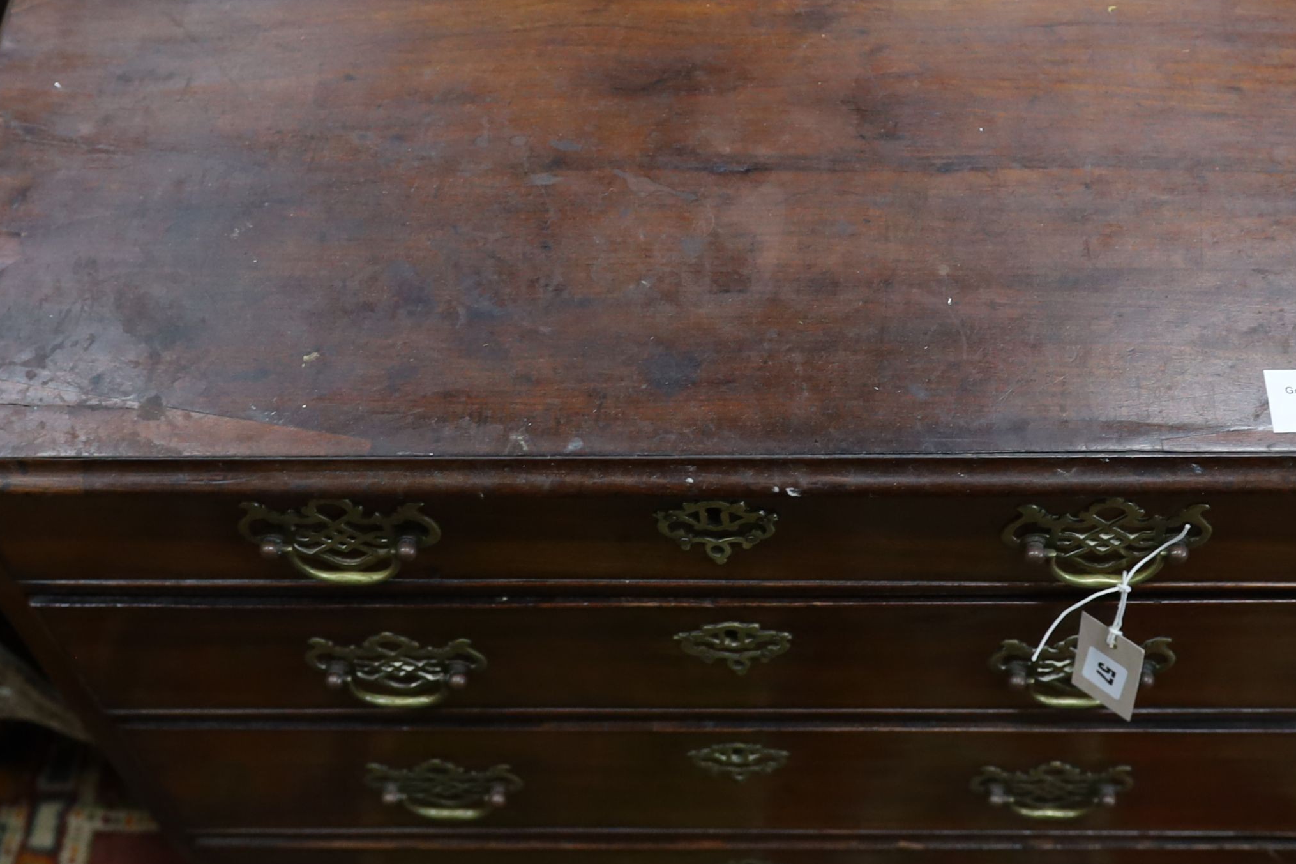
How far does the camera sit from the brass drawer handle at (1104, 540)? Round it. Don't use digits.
One hundred twenty-seven centimetres.
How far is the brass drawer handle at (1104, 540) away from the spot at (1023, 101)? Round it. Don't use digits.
Twenty-three centimetres.
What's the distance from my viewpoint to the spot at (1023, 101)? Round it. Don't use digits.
One hundred thirty-two centimetres.
